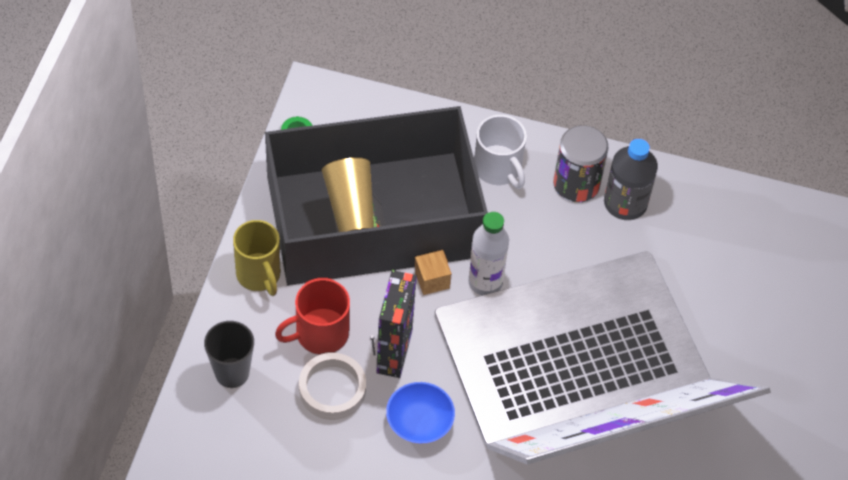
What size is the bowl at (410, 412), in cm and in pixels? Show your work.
Real size ~ 9.7 cm
Edge pixels: (386, 412), (454, 412)
Size in pixels = 454 - 386 = 68 px
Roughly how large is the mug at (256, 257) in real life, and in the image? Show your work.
Real size ~ 10.7 cm
Edge pixels: (255, 220), (258, 291)
Size in pixels = sqrt((258 - 255)**2 + (291 - 220)**2) = 71 px
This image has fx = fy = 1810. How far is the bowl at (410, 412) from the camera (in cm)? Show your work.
Depth = focal length * real size / size in pixels = 1810 * 9.7 / 68 = 258.2 cm
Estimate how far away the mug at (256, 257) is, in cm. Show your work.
Depth = focal length * real size / size in pixels = 1810 * 10.7 / 71 = 272.8 cm
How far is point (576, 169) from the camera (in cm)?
272.6
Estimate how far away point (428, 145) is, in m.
2.809
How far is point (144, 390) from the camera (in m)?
3.614
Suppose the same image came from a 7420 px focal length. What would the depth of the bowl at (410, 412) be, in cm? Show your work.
Depth = focal length * real size / size in pixels = 7420 * 9.7 / 68 = 1058.4 cm
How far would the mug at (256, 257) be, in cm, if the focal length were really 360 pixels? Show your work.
Depth = focal length * real size / size in pixels = 360 * 10.7 / 71 = 54.3 cm
